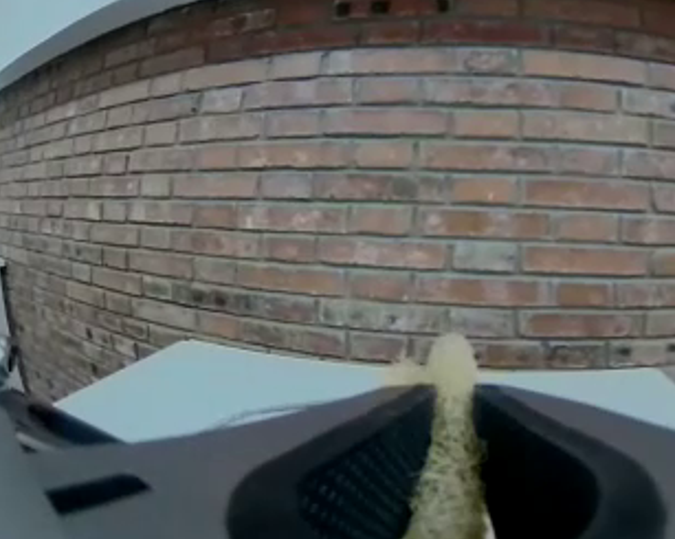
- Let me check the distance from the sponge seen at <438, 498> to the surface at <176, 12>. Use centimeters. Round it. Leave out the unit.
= 101
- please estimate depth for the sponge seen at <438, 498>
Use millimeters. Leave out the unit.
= 98
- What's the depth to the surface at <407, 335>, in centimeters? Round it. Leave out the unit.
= 60
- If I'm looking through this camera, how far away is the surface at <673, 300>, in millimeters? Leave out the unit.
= 396
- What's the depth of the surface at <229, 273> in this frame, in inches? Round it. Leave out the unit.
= 28
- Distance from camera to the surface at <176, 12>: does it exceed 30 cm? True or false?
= true
